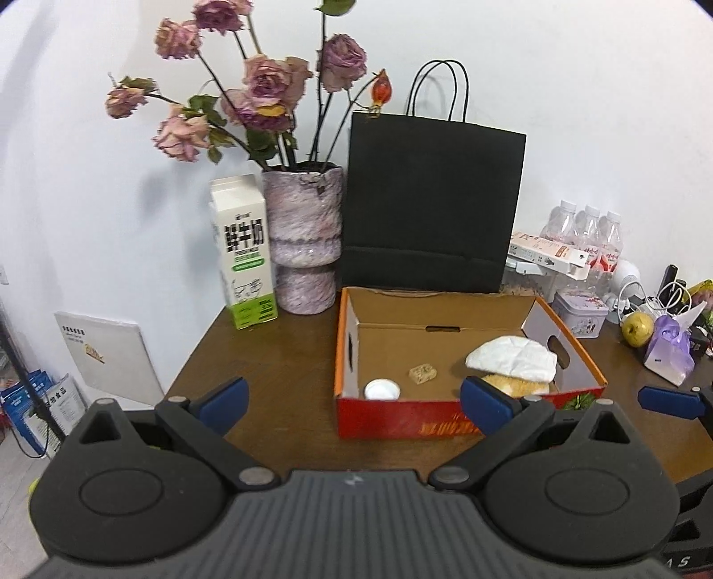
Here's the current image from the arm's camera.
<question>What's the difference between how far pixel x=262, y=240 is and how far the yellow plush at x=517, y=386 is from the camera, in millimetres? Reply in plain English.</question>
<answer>About 136 mm further away.</answer>
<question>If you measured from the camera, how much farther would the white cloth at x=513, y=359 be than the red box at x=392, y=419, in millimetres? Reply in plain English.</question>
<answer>By about 55 mm.</answer>
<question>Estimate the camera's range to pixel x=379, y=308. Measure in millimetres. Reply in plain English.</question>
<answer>About 514 mm.</answer>
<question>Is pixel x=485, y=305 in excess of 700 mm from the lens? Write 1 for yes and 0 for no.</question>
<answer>0</answer>
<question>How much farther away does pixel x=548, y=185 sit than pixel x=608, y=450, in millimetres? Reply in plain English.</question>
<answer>Around 464 mm deeper.</answer>
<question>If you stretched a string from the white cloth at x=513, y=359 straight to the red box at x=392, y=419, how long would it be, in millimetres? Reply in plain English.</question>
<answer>They're about 172 mm apart.</answer>
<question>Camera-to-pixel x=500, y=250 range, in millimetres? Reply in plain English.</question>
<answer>Approximately 467 mm.</answer>
